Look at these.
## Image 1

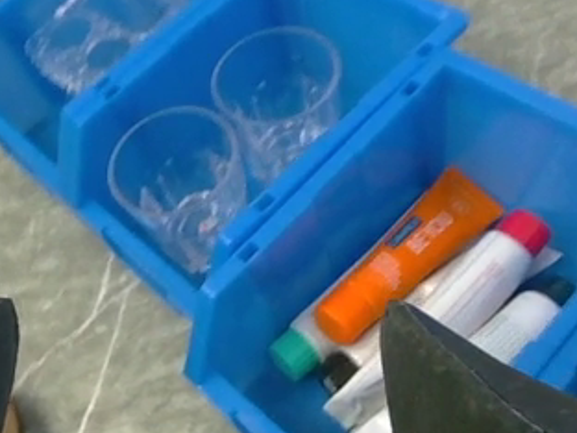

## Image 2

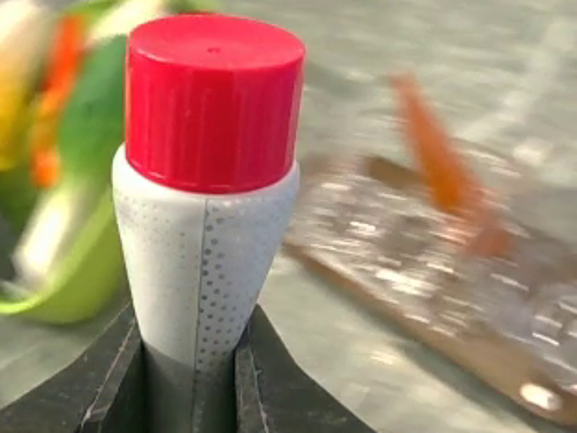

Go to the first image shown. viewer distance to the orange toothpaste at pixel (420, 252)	0.44 meters
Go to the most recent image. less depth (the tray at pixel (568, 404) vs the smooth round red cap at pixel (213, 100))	the smooth round red cap
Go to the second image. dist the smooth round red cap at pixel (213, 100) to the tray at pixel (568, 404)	0.37 meters
